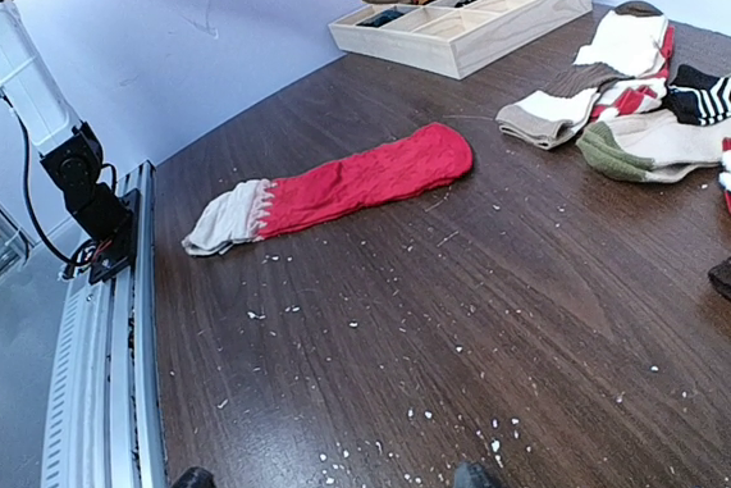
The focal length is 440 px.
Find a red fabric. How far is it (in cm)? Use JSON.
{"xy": [396, 170], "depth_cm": 35.9}
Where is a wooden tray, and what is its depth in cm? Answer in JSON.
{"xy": [437, 41], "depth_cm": 44.6}
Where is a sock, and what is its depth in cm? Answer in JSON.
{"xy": [624, 49], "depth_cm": 32.7}
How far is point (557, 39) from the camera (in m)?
0.44
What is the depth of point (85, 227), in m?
0.49
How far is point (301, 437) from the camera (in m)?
0.23
